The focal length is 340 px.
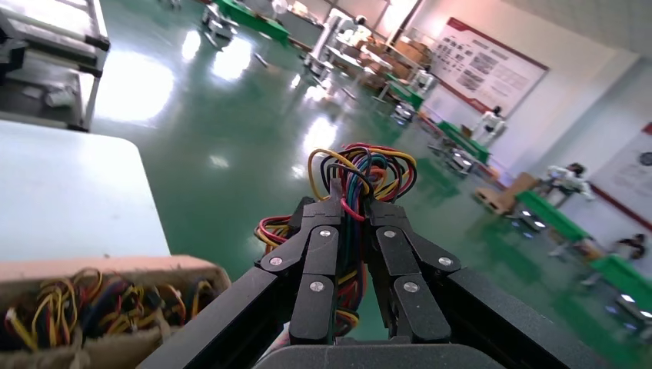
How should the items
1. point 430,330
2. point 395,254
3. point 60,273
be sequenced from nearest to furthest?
1. point 430,330
2. point 395,254
3. point 60,273

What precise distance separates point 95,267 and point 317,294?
0.449 m

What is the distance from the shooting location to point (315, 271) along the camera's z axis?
95mm

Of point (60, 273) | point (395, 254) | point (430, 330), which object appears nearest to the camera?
point (430, 330)

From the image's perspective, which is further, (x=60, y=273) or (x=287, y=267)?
(x=60, y=273)

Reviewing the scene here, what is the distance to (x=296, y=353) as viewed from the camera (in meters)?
0.064

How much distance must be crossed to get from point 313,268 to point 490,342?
4.9cm

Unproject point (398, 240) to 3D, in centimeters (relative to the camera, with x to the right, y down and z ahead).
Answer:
(2.3, 1.7, 11.2)

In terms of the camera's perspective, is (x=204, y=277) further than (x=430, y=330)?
Yes

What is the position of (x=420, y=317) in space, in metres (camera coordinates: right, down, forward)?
(0.022, 0.030, 0.078)

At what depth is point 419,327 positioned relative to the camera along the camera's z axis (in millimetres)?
75

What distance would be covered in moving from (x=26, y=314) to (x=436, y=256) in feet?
1.507

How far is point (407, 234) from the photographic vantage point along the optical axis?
11.6 cm

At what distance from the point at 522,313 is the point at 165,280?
0.498 metres

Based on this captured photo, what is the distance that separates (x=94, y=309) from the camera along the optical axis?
391 mm

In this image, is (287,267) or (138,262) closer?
(287,267)

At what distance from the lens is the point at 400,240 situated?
0.112m

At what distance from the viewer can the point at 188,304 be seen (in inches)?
18.61

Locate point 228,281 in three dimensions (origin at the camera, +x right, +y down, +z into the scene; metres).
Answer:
(-0.155, 0.146, 0.521)

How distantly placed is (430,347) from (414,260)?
0.037 meters

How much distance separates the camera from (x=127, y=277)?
1.450ft

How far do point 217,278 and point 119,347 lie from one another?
0.156 meters

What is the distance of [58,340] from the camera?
0.367 meters
